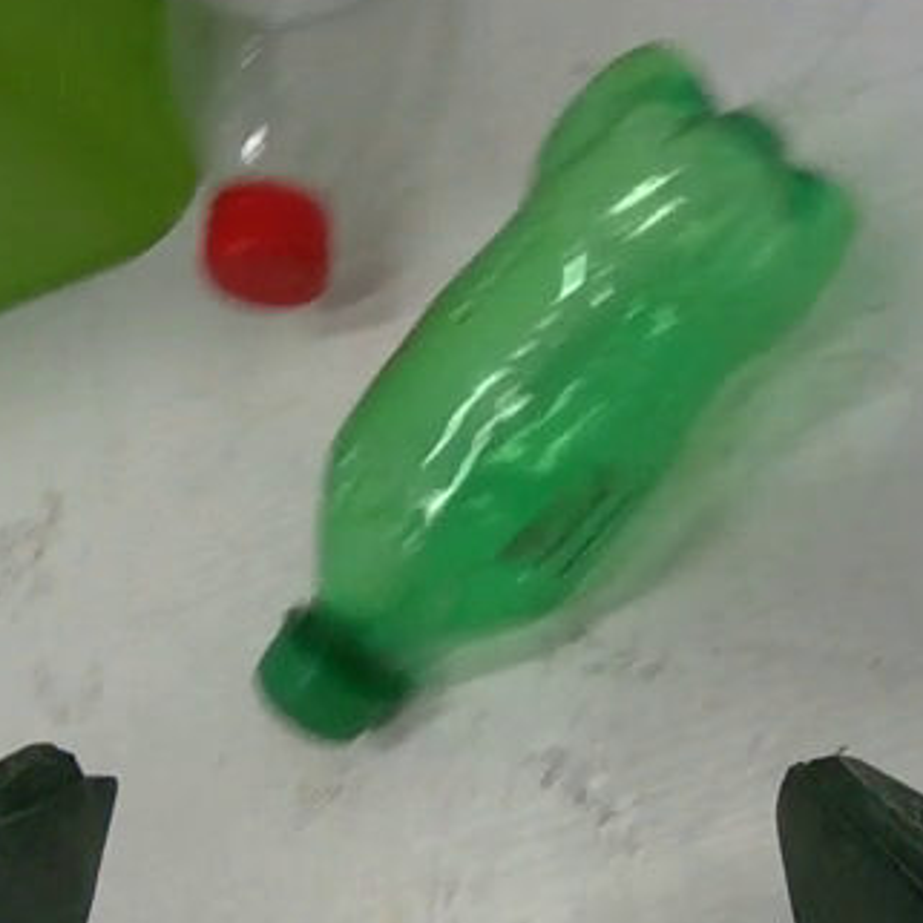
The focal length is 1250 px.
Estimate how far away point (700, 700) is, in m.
0.268
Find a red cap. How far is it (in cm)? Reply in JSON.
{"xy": [263, 242], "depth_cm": 29.4}
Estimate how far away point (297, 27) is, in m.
0.357
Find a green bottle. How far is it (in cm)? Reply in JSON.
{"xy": [662, 263], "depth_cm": 23.2}
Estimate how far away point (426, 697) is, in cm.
29.6
